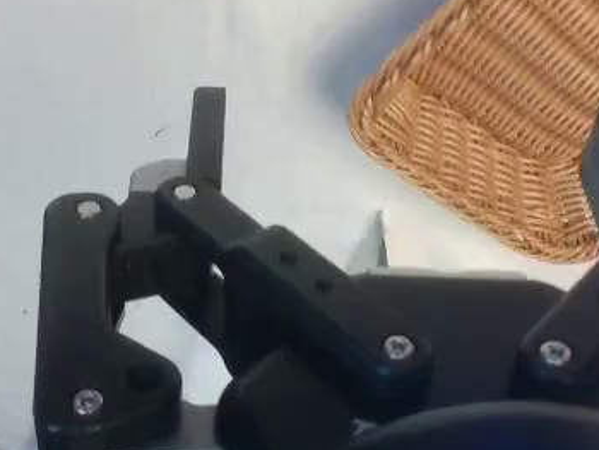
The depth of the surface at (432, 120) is 62.0 cm.
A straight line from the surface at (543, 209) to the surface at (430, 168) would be 8.9 cm long.
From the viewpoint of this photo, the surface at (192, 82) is 63.6 cm away.
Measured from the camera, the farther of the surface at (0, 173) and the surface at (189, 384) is the surface at (189, 384).
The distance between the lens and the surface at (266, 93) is 64.2 cm.
